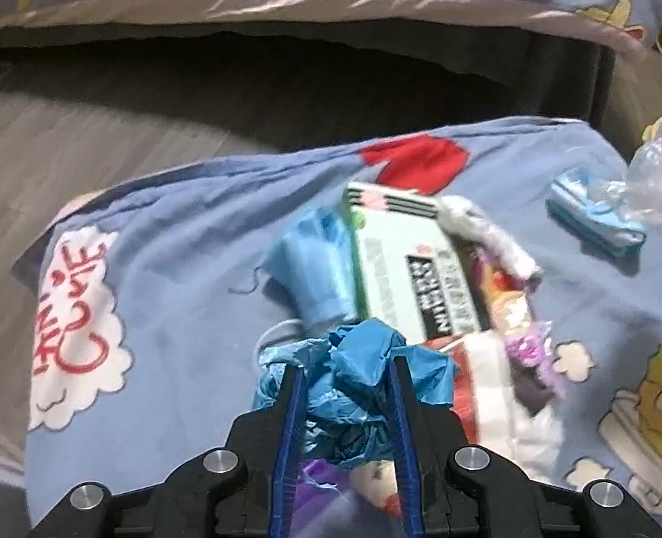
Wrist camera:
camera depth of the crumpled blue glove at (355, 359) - 0.12 metres
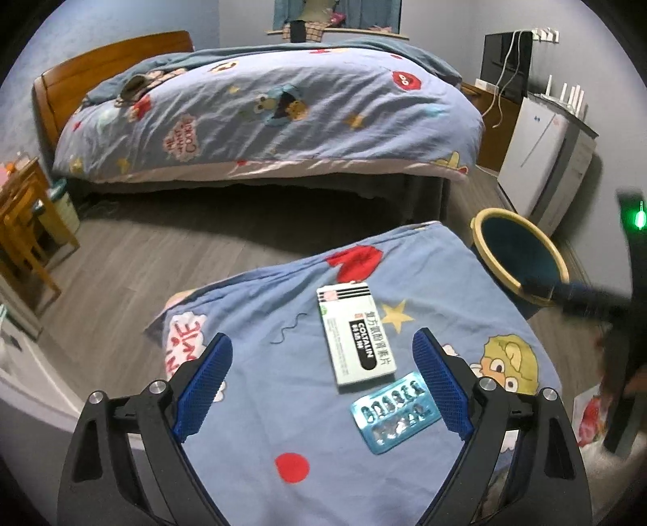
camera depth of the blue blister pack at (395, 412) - 0.23 metres
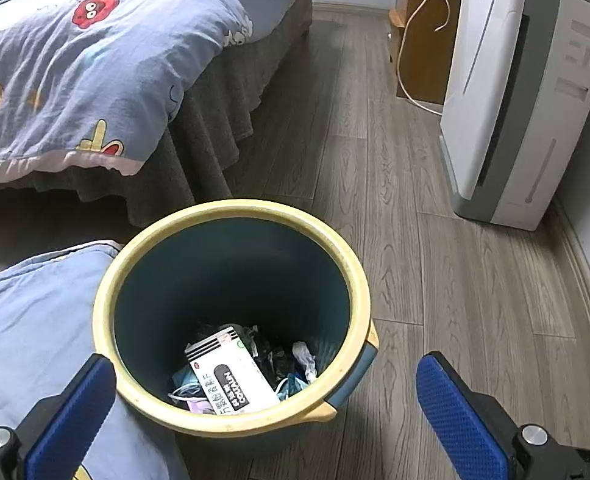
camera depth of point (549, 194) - 0.71 metres
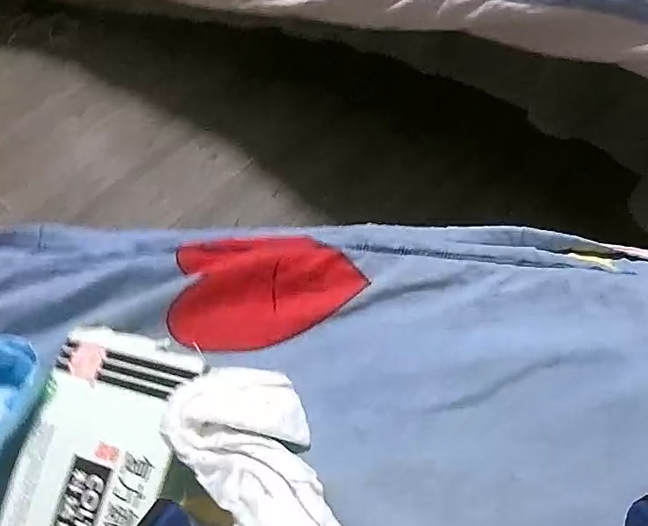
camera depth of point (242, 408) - 0.19 metres
